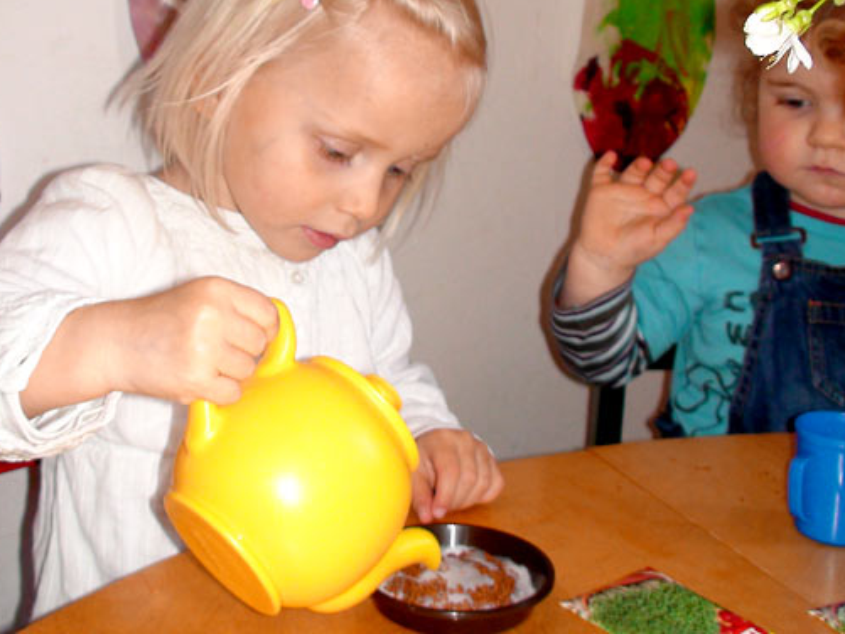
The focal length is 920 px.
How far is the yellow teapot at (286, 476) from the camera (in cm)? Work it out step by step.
Edges: (194, 402), (403, 569)
Actual span ~ 15.1 cm
Span in the image = sqrt((403 - 194)**2 + (569 - 402)**2) = 268 px
Distance = focal length * actual span / span in the image = 920 * 15.1 / 268 = 51.8 cm
